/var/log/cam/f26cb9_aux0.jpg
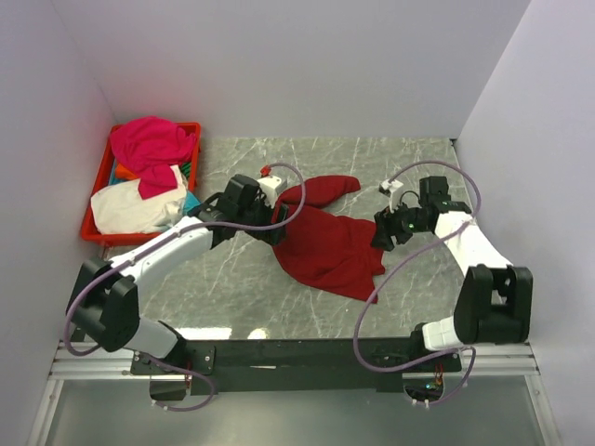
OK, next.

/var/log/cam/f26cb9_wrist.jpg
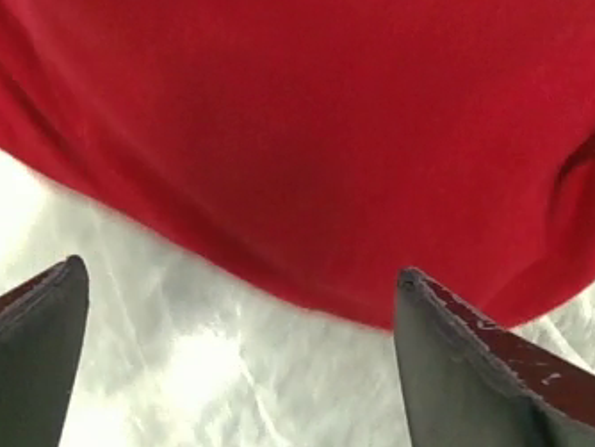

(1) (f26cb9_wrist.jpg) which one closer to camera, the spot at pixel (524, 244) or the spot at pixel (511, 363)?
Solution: spot at pixel (511, 363)
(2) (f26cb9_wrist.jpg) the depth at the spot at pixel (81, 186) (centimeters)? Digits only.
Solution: 25.5
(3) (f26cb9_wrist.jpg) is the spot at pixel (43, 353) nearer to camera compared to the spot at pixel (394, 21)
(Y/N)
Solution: Y.
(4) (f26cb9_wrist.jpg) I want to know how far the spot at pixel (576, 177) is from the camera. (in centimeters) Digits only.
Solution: 27.7
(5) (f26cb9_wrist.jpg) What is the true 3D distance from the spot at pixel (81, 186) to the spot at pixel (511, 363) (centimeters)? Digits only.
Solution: 19.7
